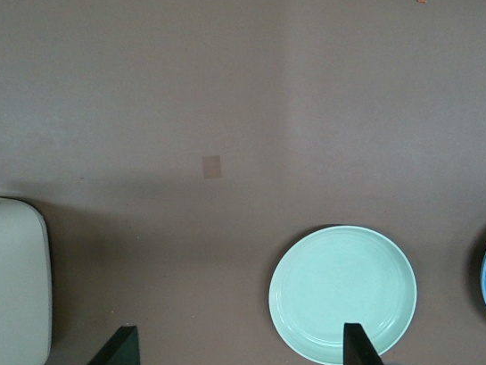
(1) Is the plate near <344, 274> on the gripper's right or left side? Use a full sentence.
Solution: To center on the plate near <344, 274>, the arm must translate right.
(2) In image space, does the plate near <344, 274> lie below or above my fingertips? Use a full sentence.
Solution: In the 2D image, the plate near <344, 274> is above the fingertips.
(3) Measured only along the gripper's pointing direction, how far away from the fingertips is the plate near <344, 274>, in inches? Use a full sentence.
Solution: Projected onto the approach axis, the distance from the fingertips to the plate near <344, 274> comes to 11.9 in.
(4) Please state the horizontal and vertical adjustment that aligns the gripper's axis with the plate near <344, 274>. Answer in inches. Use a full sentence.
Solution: Aligning the claw with the plate near <344, 274> in the gripper's frame takes 4.7 in to the right and 2.5 in down.
